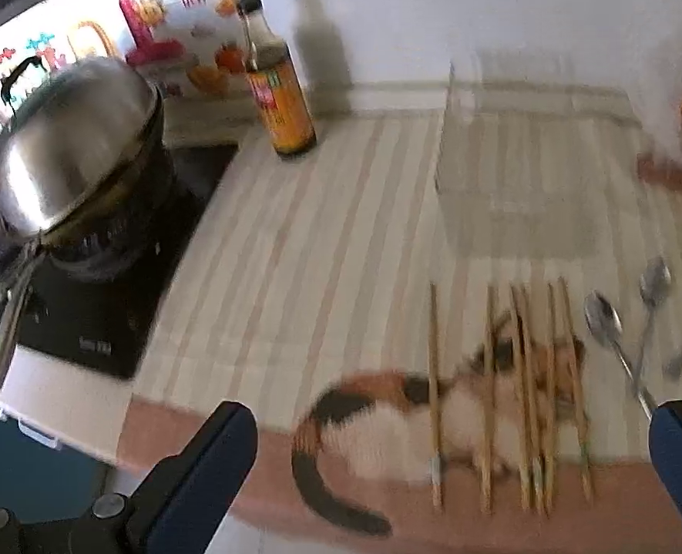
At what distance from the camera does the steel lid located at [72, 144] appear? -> about 47.5 cm
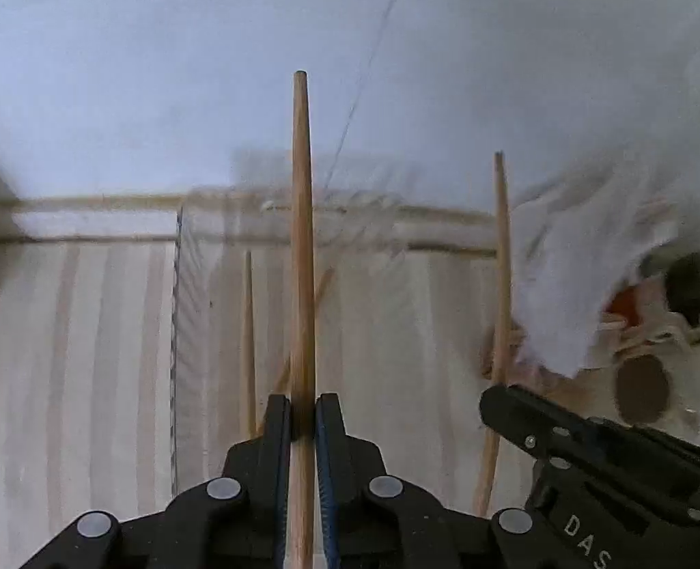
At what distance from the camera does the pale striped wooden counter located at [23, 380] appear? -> about 25.2 cm
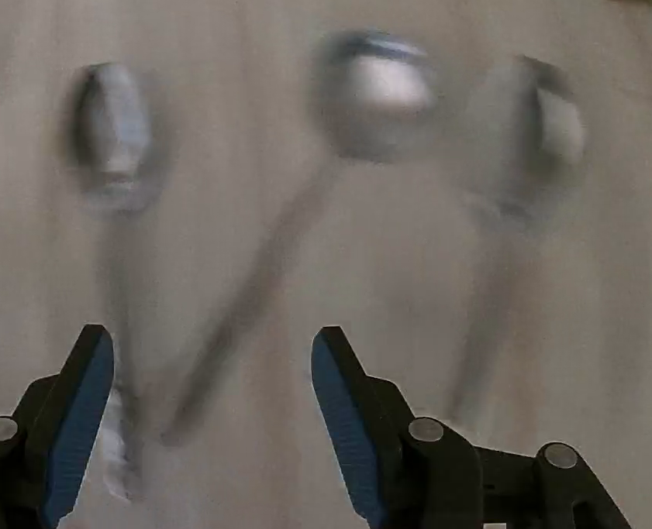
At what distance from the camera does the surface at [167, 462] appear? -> about 12.4 cm
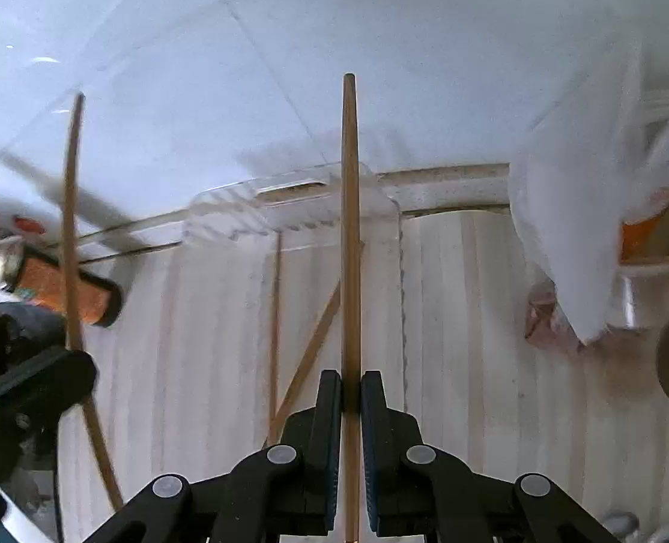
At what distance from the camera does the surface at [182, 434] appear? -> about 32.6 cm
